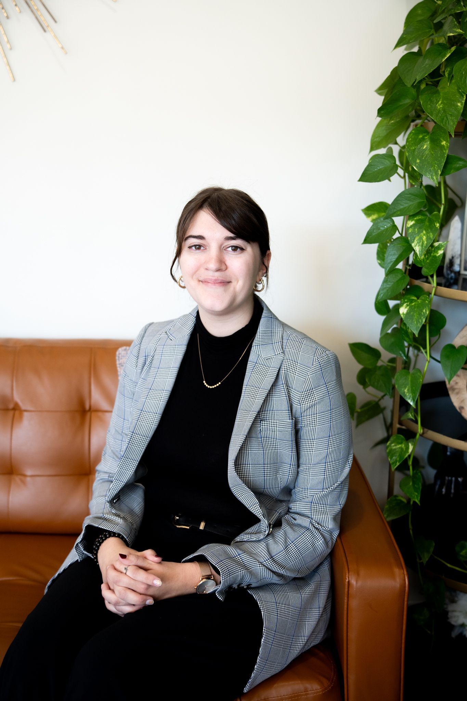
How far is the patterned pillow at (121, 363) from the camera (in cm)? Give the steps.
Edges: (128, 345), (119, 377)
Actual span ≈ 10.0 cm
Span in the image = sqrt((128 - 119)^2 + (377 - 345)^2) = 33 px
Focal length ≈ 560 px
Depth = focal length * actual span / span in the image = 560 * 10.0 / 33 = 169.7 cm
